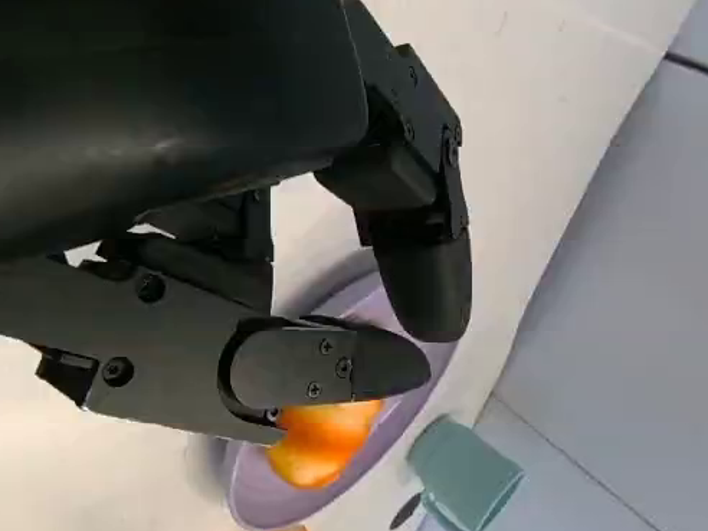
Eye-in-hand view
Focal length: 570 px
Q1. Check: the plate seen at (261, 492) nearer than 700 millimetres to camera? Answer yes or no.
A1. yes

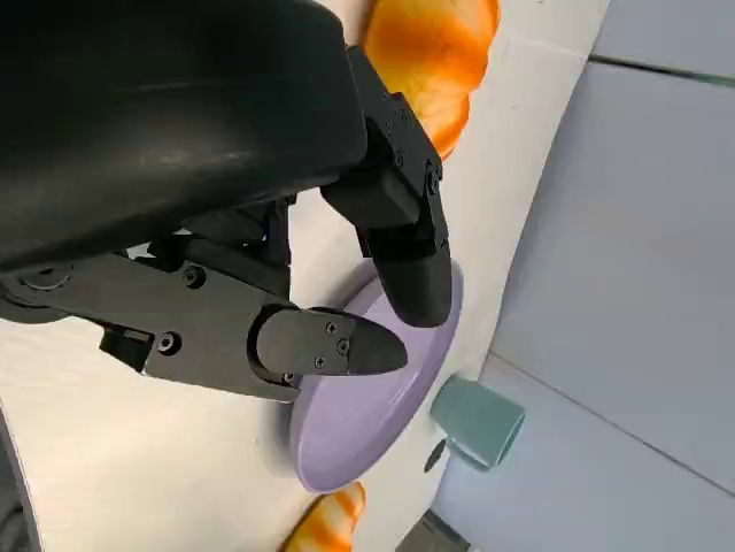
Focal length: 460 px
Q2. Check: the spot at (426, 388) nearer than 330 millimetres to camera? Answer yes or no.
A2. no

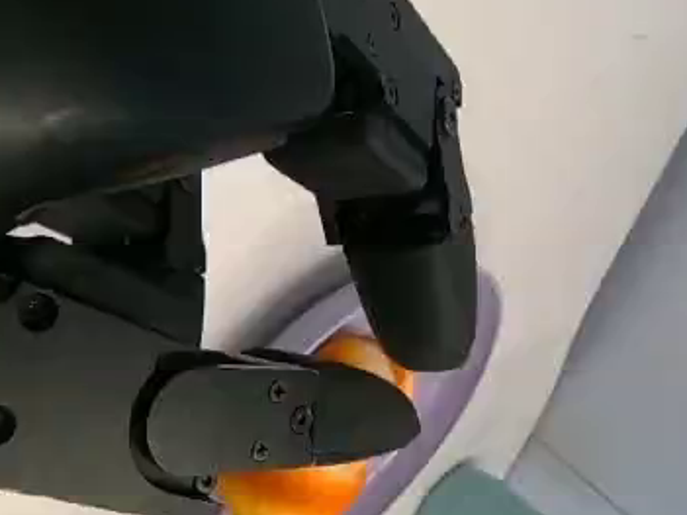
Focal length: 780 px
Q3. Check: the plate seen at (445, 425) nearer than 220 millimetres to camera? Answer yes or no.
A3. no

